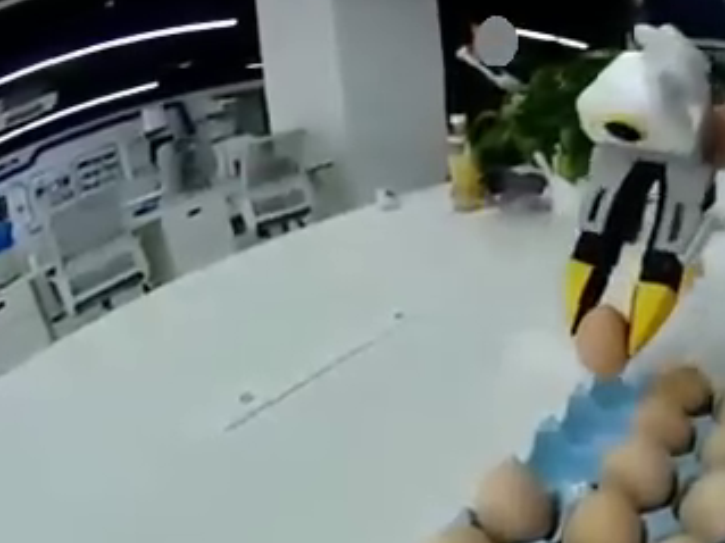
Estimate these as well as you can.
> whats closer to the camera the egg at 603,344 or the spot at pixel 285,176
egg at 603,344
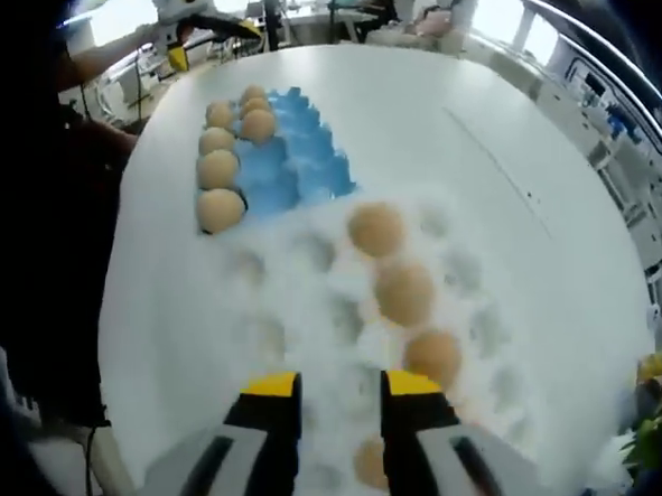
> whats closer to the camera the egg tray at 299,165 or the white tray at 304,310
white tray
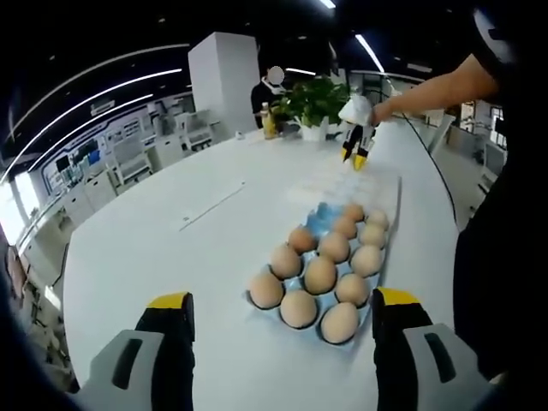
> whats closer to the camera the potted plant at 313,99 or the big round white table at 154,249
big round white table
